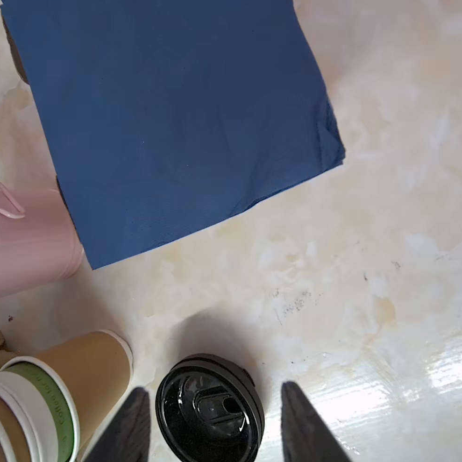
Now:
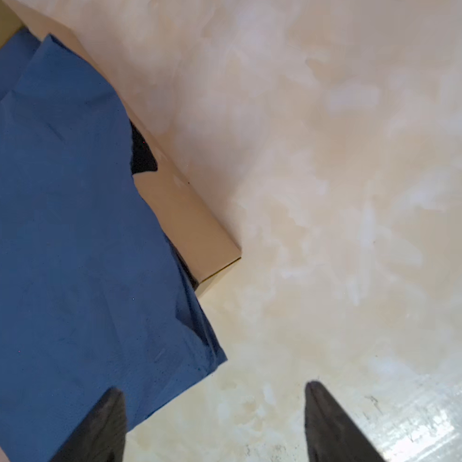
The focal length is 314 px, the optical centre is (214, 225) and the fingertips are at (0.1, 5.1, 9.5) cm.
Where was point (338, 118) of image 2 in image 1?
[446, 41]
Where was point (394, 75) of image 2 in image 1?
out of view
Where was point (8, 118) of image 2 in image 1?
out of view
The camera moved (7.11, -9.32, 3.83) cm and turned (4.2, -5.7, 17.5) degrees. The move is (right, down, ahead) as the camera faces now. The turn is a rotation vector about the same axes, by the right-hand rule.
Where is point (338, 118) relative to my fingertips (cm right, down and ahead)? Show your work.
Match in image 1: (446, 41)
Lens distortion: small
With the camera's turn undone = (446, 41) rotated by (-4.2, 5.7, -17.5) degrees = (418, -7)
Shift in y = -7 - 118 = -125 px
Pixels from centre = -7 - 225 = -232 px
Depth = (focal length * move down - pixels from centre * move ahead) / shift = (314 * (-9.32) - (-232) * 3.83) / (-125) = (-2926.48 - (-888.56)) / (-125) = -2037.92 / (-125) = 16.3 cm
Right of the camera ≈ 6.5 cm
Down from the camera ≈ -5.1 cm
From the fingertips = (right, down, depth) - fingertips = (6.5, -5.1, 16.3) - (0.1, 5.1, 9.5) = (6.4, -10.2, 6.8) cm
Is that point where the fingertips would close? no
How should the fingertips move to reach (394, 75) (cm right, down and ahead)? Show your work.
Match in image 1: out of view, so can't triangulate
Depth ≈ 15.7 cm
Right of the camera ≈ 9.0 cm
Down from the camera ≈ -7.0 cm
From the fingertips = (right, down, depth) - fingertips = (9.0, -7.0, 15.7) - (0.1, 5.1, 9.5) = (8.9, -12.1, 6.2) cm
Is that point where the fingertips would close? no
